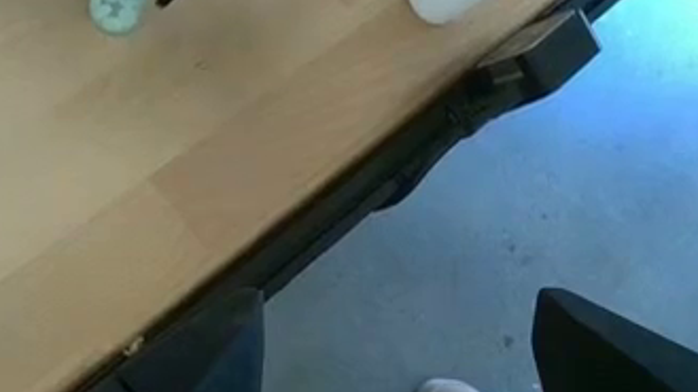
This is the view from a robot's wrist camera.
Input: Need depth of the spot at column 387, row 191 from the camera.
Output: Approximately 345 mm.
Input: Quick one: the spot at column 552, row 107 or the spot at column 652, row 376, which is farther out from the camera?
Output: The spot at column 552, row 107.
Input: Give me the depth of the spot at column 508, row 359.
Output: Approximately 1314 mm.
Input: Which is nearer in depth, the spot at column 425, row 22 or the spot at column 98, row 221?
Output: The spot at column 98, row 221.
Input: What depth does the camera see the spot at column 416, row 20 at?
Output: Approximately 370 mm.
